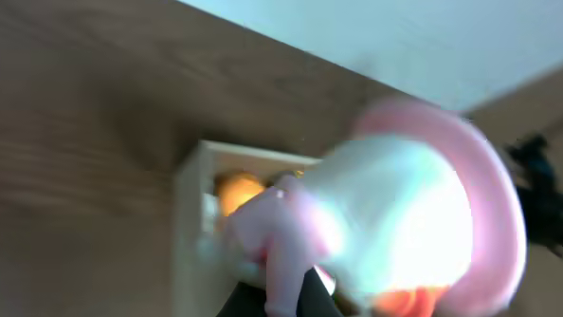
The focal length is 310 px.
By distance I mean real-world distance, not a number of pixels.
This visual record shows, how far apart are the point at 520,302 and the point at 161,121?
0.908m

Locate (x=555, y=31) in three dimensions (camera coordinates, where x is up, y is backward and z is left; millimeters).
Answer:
(277, -680, -600)

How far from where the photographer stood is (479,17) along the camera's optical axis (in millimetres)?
612

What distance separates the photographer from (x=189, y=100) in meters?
0.438

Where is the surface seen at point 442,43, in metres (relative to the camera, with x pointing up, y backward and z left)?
(0.249, -0.668, -0.347)

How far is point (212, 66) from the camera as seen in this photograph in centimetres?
48.6

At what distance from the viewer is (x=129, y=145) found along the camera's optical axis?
1.204 ft

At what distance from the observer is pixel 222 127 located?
453 millimetres

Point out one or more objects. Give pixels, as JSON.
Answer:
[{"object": "pink-and-white toy", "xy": [398, 216]}]

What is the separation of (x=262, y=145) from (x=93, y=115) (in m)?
0.231

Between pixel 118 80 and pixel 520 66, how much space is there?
91.6 centimetres

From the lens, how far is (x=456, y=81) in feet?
2.651

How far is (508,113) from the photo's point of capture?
0.840 m

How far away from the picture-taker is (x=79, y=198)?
31.6cm

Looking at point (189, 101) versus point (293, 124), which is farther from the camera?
point (293, 124)

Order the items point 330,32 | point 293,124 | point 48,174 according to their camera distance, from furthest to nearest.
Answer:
point 330,32
point 293,124
point 48,174

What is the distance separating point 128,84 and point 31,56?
0.337ft

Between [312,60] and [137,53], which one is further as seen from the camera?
[312,60]
